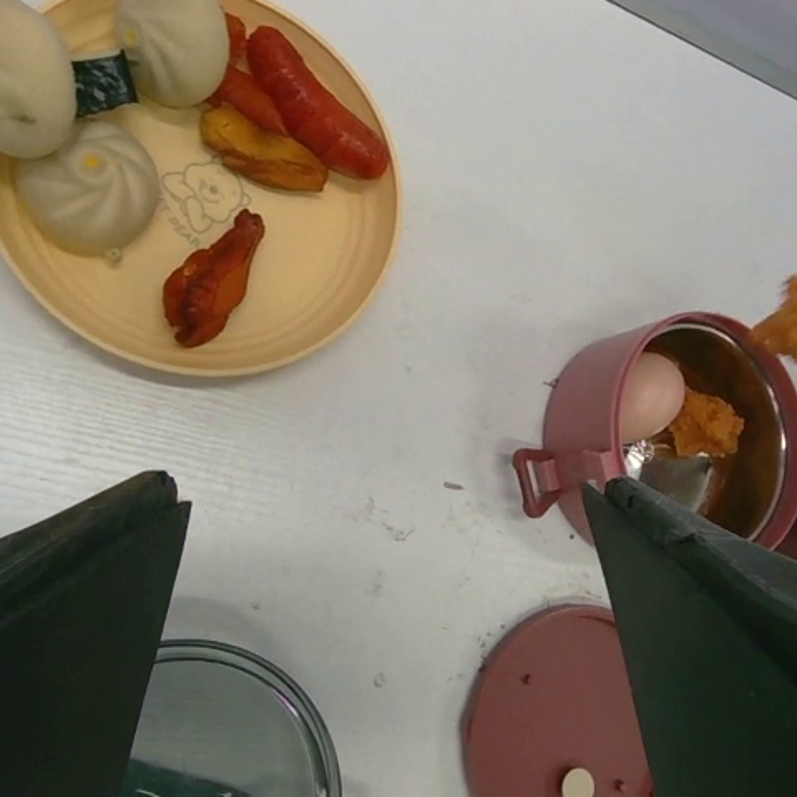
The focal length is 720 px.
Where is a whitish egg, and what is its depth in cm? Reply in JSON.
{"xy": [653, 391], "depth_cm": 41.5}
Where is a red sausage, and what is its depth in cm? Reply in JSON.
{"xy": [331, 132], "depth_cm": 36.4}
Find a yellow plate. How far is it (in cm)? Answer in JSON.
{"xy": [331, 231], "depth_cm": 38.7}
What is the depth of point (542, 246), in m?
0.449
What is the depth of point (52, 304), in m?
0.308
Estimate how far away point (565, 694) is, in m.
0.412
